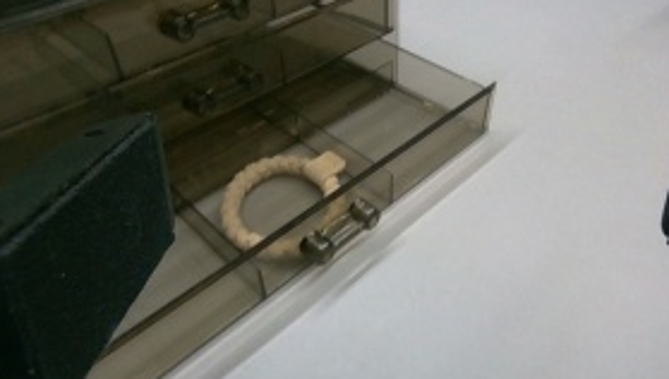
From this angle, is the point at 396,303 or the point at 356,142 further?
the point at 356,142

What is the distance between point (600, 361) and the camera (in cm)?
17.5

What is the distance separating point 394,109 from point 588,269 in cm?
13.9

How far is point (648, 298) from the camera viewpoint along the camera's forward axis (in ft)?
0.626

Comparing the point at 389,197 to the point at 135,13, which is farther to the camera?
the point at 389,197

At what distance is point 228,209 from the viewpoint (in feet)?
0.764

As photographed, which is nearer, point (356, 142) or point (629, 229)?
point (629, 229)

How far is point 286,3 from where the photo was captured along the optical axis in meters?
0.231

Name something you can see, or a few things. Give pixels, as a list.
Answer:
- pale beaded bracelet [269,200]

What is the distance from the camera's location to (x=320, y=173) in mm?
246

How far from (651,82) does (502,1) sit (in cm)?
15.0

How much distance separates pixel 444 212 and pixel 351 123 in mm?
82

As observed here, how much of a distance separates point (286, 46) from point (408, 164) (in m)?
0.079

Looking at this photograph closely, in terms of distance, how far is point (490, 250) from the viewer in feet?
0.711

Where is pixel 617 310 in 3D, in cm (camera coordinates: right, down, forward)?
(10.6, 4.5, 18.9)

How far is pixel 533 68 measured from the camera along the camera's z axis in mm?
326

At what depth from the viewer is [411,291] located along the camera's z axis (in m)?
0.205

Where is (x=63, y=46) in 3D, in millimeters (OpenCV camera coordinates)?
(-89, -48, 177)
